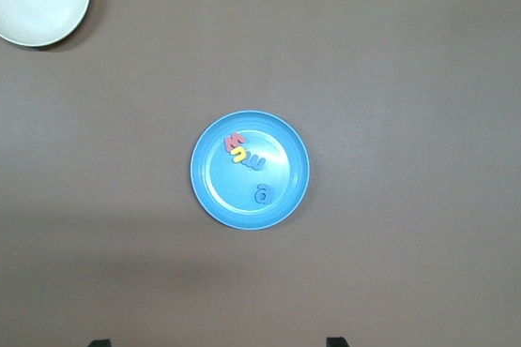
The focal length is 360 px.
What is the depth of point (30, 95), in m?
0.62
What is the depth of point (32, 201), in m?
0.64
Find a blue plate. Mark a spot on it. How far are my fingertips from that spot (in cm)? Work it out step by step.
Where the fingertips would meet: at (220, 343), depth ~ 16.4 cm
Blue plate: at (249, 165), depth ~ 62.3 cm
Ahead = object depth - fingertip depth = 62.3 - 16.4 = 45.9 cm
Right of the fingertips ~ 1.9 cm
Down from the fingertips ~ -13.9 cm
Straight-line distance = sqrt(ahead**2 + right**2 + down**2) = sqrt(45.9**2 + 1.9**2 + (-13.9)**2) = 48.0 cm
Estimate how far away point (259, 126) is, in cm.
61.1
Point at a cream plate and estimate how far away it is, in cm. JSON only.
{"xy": [30, 15], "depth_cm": 59.7}
